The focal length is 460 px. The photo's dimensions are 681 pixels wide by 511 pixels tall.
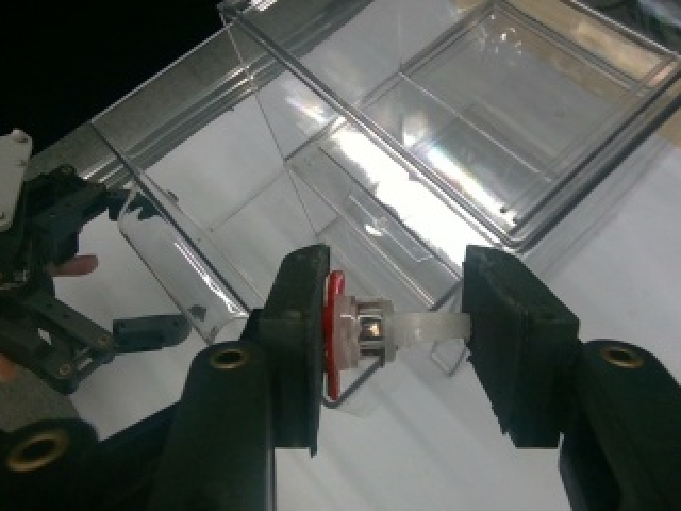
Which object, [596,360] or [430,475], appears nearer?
[596,360]

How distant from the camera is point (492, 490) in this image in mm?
295

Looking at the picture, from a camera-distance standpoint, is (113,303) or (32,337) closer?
(32,337)

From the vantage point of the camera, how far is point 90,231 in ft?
1.380

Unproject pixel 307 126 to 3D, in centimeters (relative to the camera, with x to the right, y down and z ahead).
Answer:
(-1.8, -7.2, 26.0)

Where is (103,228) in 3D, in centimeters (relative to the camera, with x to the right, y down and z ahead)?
(-21.2, -2.4, 42.0)

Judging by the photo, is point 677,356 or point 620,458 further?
point 677,356

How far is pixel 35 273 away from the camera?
0.831 feet

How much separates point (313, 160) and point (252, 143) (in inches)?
6.53

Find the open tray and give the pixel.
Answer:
(501,94)

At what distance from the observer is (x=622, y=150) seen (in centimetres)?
13.6

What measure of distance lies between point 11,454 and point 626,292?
0.369 meters

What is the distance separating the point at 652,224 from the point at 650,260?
1.20 inches

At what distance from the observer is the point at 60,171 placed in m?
0.296

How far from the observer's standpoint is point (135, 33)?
96.3 centimetres

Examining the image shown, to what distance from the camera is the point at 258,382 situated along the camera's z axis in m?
0.064

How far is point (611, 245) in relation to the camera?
0.344 metres

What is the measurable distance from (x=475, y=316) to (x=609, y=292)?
293mm
